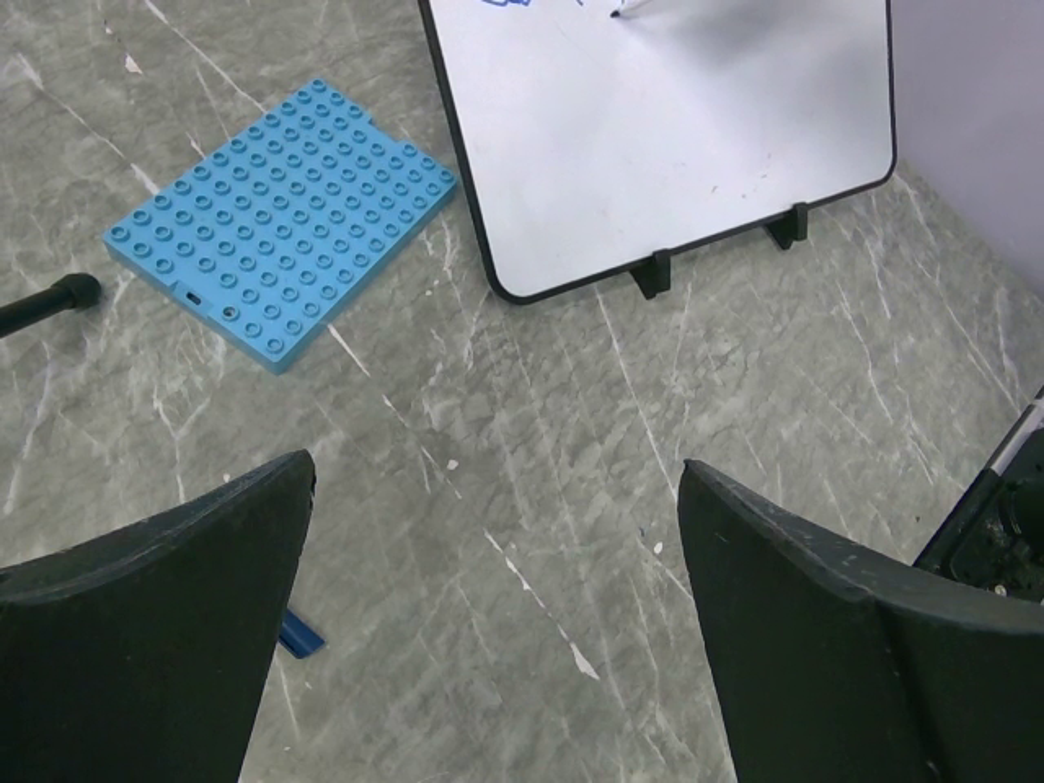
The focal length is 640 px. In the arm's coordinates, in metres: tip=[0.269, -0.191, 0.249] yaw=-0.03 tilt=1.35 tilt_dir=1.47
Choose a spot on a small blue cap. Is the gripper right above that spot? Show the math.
Small blue cap: at (297, 633)
Spot straight below the gripper: (394, 606)
Gap right in the image ~ -0.048 m
Gap up in the image ~ -0.017 m
Image right, in the arm's axes = (cos(yaw), sin(yaw)) = (cos(-0.03), sin(-0.03)) = (1.000, -0.030)
Image up, in the arm's axes = (-sin(yaw), cos(yaw)) = (0.030, 1.000)
Move = gap right * image right + gap up * image up = -0.048 * (1.000, -0.030) + (-0.017) * (0.030, 1.000) = (-0.049, -0.016) m
Target = tip + move = (0.269, -0.191) + (-0.049, -0.016) = (0.220, -0.207) m
Distance to move = sqrt((-0.049)**2 + (-0.016)**2) = 0.052 m
Lined up (within 0.02 m)? 0.052 >= 0.02, so no
